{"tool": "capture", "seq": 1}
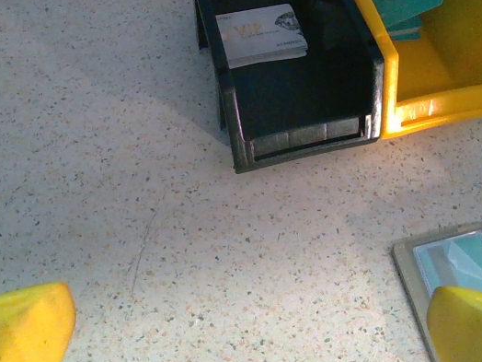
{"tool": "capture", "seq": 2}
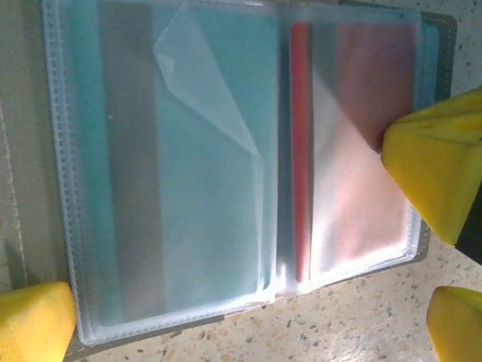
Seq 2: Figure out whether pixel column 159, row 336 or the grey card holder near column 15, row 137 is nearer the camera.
grey card holder near column 15, row 137

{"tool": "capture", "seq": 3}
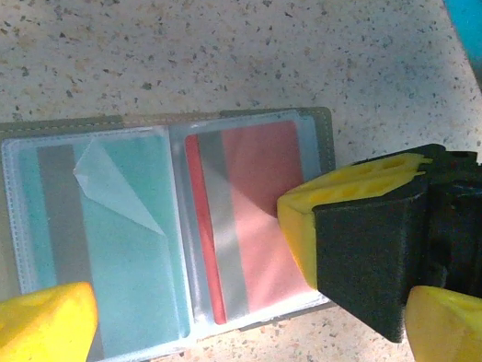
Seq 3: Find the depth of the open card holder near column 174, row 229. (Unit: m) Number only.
0.150

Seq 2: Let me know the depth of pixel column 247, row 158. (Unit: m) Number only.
0.106

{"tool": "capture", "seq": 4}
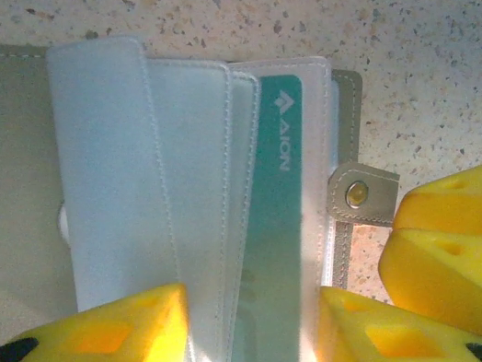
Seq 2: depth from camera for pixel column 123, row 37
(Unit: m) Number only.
0.087

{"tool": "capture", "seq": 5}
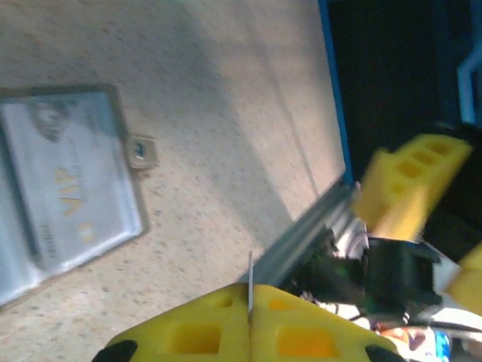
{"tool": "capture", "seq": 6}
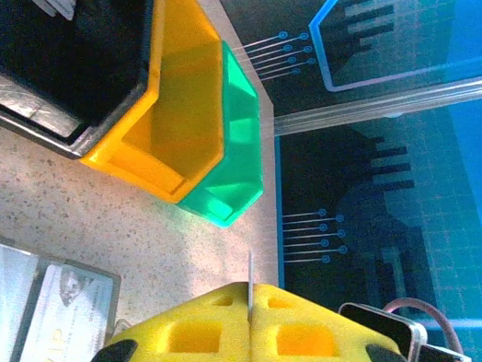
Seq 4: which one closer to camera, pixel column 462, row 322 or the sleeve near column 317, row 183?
pixel column 462, row 322

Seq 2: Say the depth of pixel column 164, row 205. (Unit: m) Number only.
0.101

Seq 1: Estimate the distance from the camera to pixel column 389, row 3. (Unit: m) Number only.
0.312

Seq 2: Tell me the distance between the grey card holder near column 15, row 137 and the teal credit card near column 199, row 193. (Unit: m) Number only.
0.048

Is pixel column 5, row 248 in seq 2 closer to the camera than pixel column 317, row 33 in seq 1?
Yes

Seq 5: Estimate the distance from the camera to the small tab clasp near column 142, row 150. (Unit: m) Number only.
0.233

